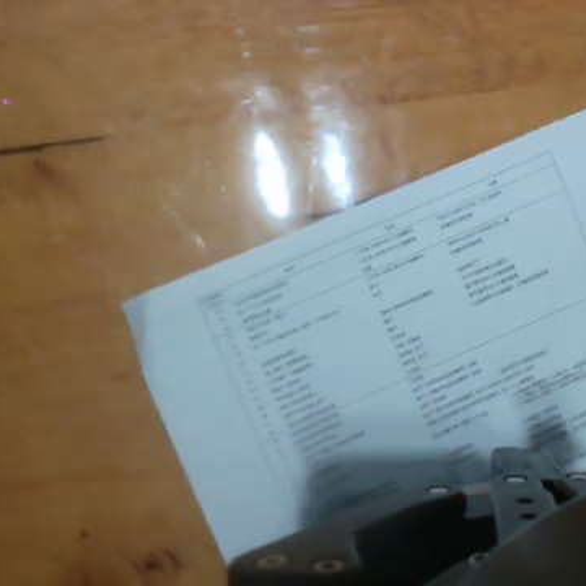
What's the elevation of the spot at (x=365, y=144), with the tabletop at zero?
0 mm
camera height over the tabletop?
412 mm
